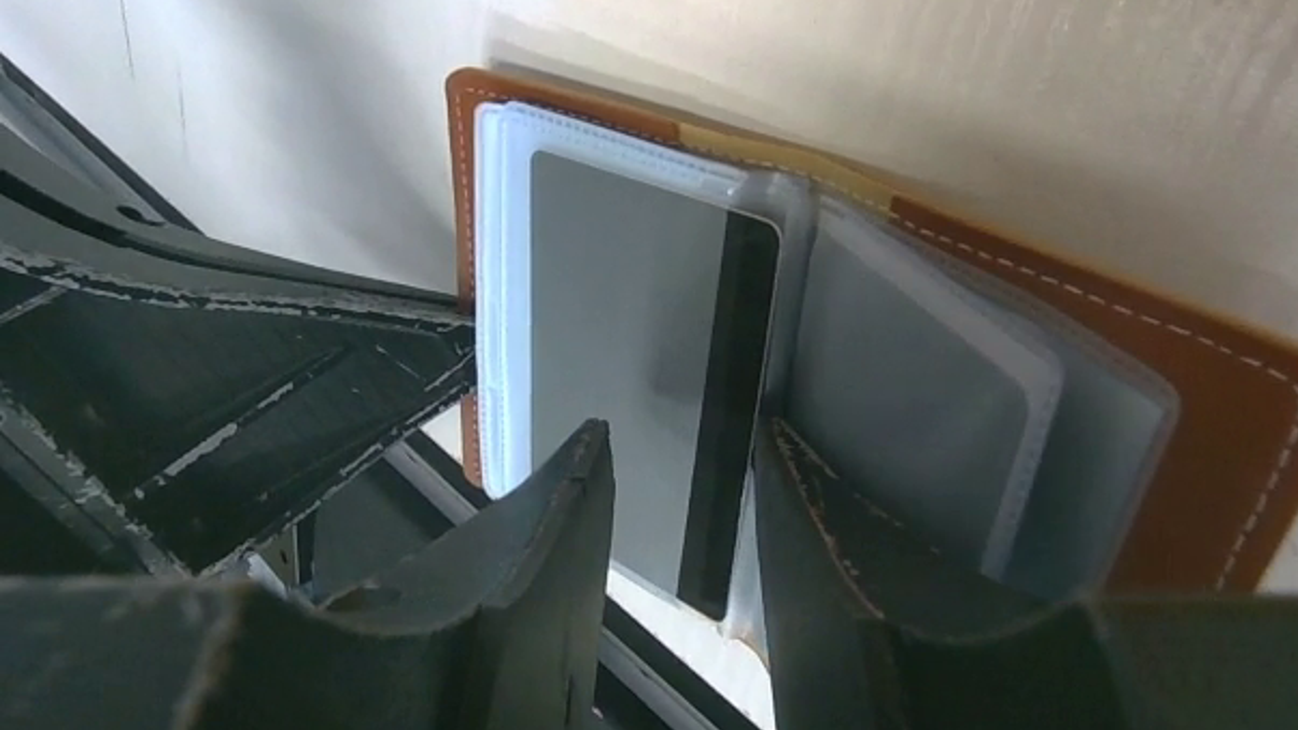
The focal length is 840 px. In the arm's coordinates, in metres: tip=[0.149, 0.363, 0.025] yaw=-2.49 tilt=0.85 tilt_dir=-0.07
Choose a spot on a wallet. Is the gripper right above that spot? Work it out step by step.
Wallet: at (676, 281)
Where the gripper would land: (700, 426)
Error right in the picture ≈ -0.004 m
Error up in the picture ≈ 0.027 m
Picture right, in the arm's axes = (cos(yaw), sin(yaw)) = (cos(-2.49), sin(-2.49)) = (-0.795, -0.606)
Picture up, in the arm's axes = (-sin(yaw), cos(yaw)) = (0.606, -0.795)
Move = error right · picture right + error up · picture up = -0.004 · (-0.795, -0.606) + 0.027 · (0.606, -0.795) = (0.020, -0.019) m
Target = tip + move = (0.149, 0.363) + (0.020, -0.019) = (0.169, 0.344) m
Length of the move = √(0.020² + (-0.019)²) = 0.028 m
Lined up (within 0.02 m)? 0.028 ≥ 0.02, so no
